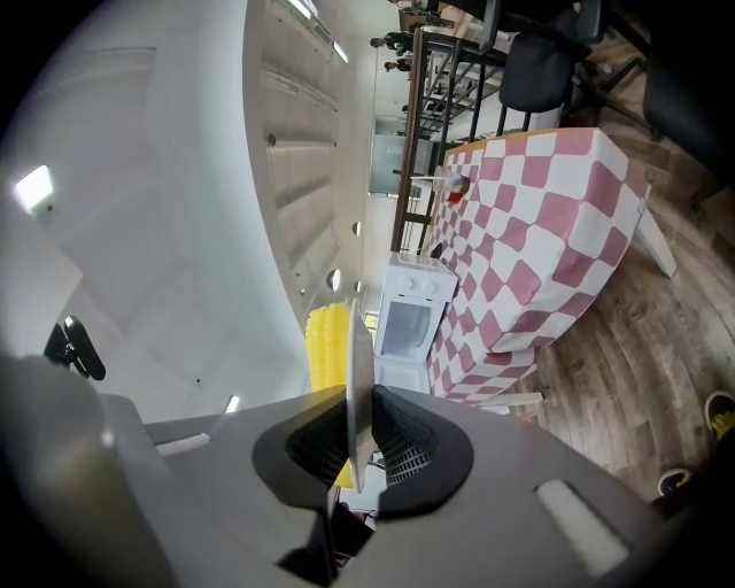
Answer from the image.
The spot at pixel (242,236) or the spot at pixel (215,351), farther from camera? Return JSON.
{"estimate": "spot at pixel (215,351)"}

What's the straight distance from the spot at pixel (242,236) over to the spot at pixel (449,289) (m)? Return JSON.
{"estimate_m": 1.8}

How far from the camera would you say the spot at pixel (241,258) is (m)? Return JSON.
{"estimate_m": 1.6}

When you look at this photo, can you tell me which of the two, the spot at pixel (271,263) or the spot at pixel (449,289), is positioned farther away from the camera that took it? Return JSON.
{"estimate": "spot at pixel (271,263)"}

